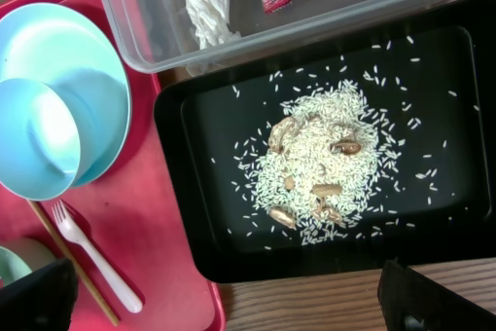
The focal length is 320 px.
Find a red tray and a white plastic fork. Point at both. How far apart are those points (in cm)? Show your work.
Red tray: at (125, 204), depth ≈ 34.4 cm
White plastic fork: at (69, 229), depth ≈ 35.6 cm
Difference across the image ≈ 7.4 cm
Depth difference = 35.6 − 34.4 = 1.2 cm
Straight-line distance = √(difference across the image² + depth difference²) = √(7.4² + 1.2²) = 7.5 cm
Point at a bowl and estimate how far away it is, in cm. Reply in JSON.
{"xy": [34, 127], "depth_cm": 34.4}
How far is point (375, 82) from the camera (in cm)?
26.3
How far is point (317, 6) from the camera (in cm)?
26.2
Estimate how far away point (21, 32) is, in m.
0.317
